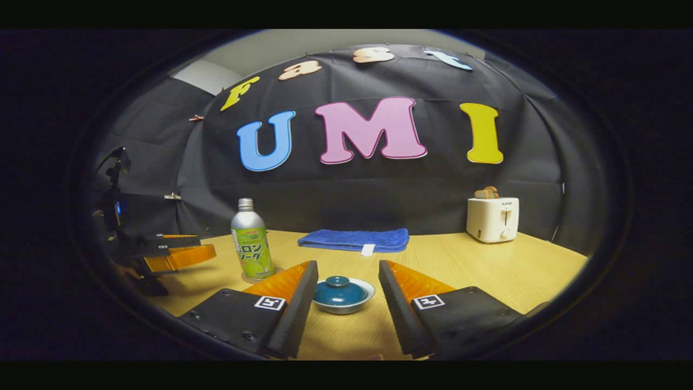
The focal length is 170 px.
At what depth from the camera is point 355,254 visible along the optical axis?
16.66 inches

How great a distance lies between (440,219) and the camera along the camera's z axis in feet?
1.67

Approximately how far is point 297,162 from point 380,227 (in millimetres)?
417

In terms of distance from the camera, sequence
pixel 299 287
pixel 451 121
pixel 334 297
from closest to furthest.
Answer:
pixel 299 287, pixel 334 297, pixel 451 121

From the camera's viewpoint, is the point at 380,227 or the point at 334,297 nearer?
the point at 334,297

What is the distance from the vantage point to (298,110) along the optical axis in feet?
1.70

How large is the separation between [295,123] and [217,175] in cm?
45.1

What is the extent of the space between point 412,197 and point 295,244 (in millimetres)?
432

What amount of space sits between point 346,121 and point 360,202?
33.4 cm

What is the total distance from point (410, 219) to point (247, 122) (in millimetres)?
900

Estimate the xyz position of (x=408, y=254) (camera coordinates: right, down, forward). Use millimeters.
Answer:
(156, 133, 380)

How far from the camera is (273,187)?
649 mm

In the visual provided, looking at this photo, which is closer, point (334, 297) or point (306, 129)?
point (334, 297)

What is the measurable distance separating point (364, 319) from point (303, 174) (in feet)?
1.86

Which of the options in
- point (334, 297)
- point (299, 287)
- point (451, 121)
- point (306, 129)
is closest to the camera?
point (299, 287)

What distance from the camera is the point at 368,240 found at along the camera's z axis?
501 millimetres

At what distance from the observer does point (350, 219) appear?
0.61 m

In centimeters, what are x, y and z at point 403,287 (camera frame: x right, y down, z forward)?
(3.7, 6.0, 9.1)

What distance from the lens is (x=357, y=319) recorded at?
0.15m

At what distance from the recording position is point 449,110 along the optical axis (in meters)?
0.37

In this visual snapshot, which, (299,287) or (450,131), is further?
(450,131)

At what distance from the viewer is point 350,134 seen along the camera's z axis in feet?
1.67

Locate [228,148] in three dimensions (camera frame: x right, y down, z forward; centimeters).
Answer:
(-56.3, -32.4, 56.1)
